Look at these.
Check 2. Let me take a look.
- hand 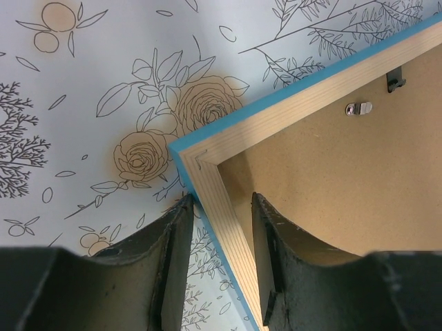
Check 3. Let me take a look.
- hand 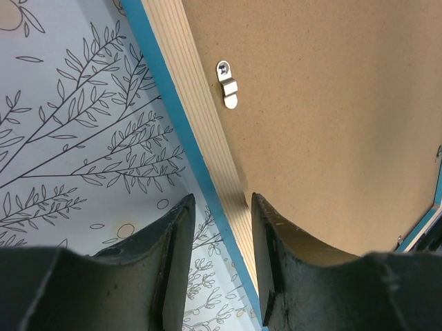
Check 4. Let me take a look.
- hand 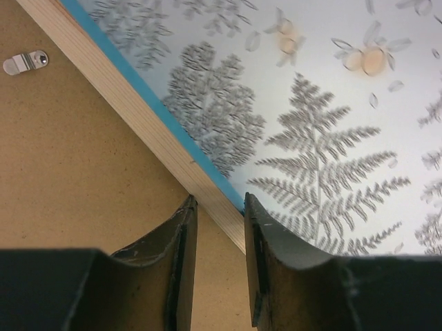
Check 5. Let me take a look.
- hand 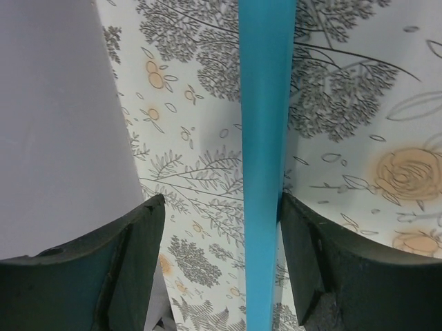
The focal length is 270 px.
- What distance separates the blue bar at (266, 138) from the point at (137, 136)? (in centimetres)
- 11.4 cm.
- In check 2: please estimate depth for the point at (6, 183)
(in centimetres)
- 11.3 cm.
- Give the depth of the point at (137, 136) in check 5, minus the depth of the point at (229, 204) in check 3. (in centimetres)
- 5.1 cm.
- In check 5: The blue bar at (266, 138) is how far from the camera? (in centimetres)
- 12.0 cm.
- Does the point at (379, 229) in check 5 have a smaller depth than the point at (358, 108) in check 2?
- Yes.
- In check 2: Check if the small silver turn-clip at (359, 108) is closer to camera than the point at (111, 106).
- No.
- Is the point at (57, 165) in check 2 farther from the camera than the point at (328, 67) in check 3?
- No.
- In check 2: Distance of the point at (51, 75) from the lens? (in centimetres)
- 11.0 cm.
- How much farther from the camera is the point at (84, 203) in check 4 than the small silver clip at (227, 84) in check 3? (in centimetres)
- 3.4 cm.
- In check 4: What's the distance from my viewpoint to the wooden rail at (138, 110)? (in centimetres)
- 13.0 cm.
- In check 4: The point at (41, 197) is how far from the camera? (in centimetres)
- 16.3 cm.
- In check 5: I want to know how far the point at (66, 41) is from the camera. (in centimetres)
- 20.9 cm.
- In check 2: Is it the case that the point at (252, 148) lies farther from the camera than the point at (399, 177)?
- No.
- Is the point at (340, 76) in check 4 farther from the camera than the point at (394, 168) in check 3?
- No.
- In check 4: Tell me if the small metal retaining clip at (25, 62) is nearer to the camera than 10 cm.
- No.
